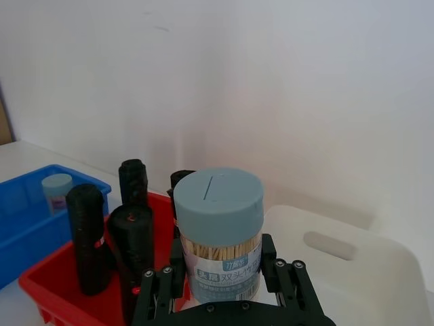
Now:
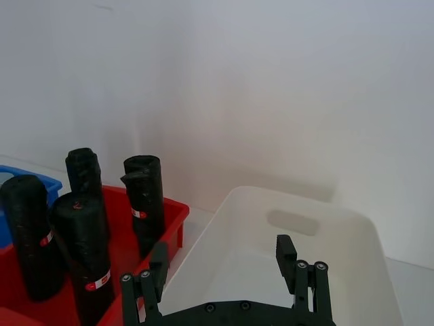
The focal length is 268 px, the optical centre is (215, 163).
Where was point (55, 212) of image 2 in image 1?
[112, 222]
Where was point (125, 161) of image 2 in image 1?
[171, 175]
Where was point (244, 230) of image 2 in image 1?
[279, 248]
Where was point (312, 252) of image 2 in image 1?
[348, 277]
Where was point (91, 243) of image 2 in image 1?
[140, 252]
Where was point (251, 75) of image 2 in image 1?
[295, 96]
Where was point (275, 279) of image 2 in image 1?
hidden
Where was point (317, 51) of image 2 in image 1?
[365, 76]
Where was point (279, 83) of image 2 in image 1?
[324, 106]
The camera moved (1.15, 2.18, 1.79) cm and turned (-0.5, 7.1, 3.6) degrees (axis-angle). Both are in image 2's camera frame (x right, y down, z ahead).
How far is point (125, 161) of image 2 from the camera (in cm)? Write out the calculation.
In image 1: (171, 175)
Lens distortion: small
Without the rotation = (171, 175) rotated by (0.5, -7.1, -3.6) degrees = (137, 177)
Shift in y = 177 - 161 = 16 px
Pixels from centre = 177 - 163 = 14 px
Depth = (focal length * move down - pixels from centre * move ahead) / shift = (268 * 2.18 - 14 * 1.79) / 16 = (584.24 - 25.06) / 16 = 559.18 / 16 = 34.9 cm
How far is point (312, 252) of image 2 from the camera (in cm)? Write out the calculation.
In image 1: (348, 277)
Lens distortion: small
Without the rotation = (348, 277) rotated by (0.5, -7.1, -3.6) degrees = (315, 261)
Shift in y = 261 - 252 = 9 px, too small to triangulate
Depth: about 39.9 cm
